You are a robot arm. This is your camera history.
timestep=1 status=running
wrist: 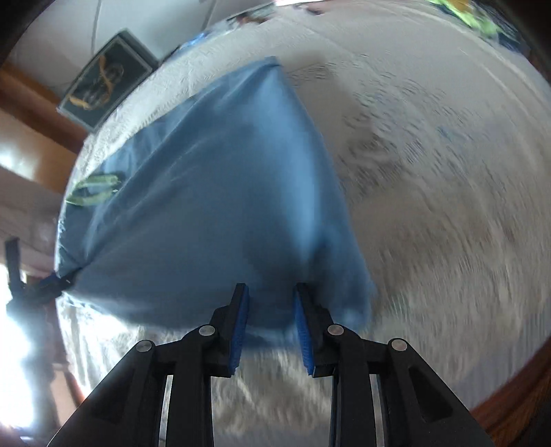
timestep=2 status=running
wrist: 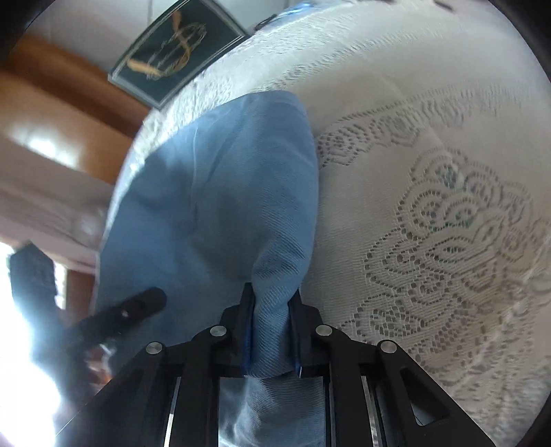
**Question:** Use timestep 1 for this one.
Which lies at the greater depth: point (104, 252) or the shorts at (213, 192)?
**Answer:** point (104, 252)

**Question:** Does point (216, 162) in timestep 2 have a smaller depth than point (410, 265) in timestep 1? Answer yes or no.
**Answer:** No.

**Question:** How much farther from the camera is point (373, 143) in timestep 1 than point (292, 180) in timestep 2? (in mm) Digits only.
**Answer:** 27

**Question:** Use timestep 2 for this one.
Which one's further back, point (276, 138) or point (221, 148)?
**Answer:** point (221, 148)

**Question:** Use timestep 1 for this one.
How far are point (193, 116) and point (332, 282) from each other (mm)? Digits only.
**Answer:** 212

